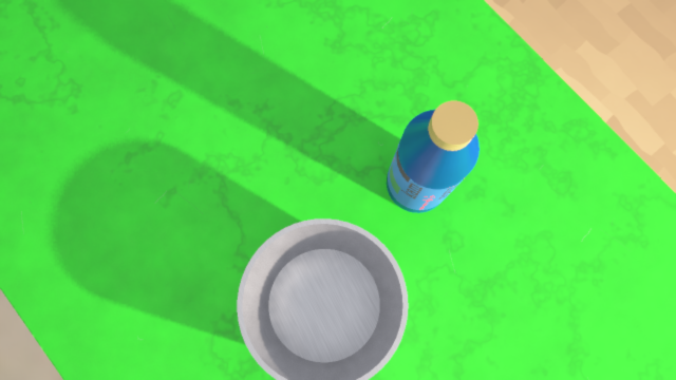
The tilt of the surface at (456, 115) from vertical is 90°.
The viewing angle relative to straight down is 13°.
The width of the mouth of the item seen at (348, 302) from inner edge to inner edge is 123mm.
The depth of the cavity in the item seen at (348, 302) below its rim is 71mm.
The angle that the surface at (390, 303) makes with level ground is 80°.
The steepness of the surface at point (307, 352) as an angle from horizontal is 1°.
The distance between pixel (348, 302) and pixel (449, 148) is 194mm.
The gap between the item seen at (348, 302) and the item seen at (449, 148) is 48mm.
